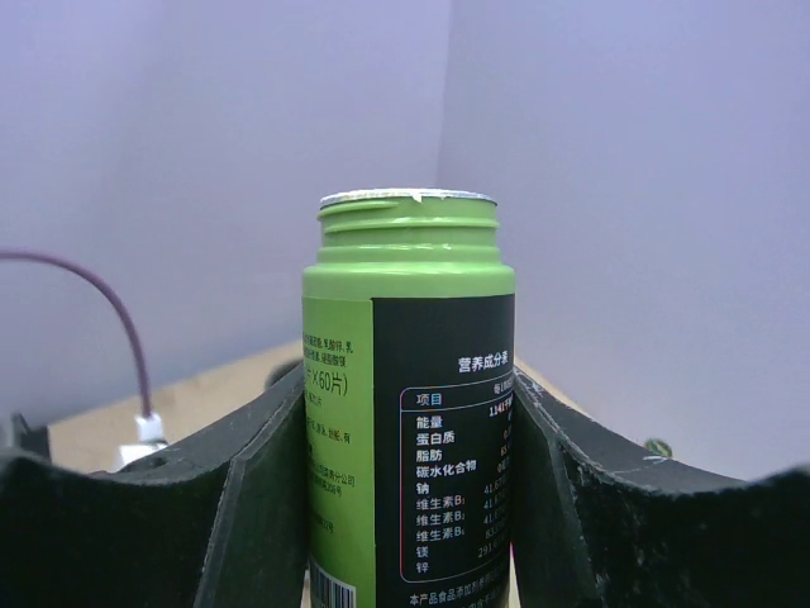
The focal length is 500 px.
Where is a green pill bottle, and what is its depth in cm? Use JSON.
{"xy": [409, 288], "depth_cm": 9.2}
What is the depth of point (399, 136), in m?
0.85
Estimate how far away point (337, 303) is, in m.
0.10
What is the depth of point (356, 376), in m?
0.10
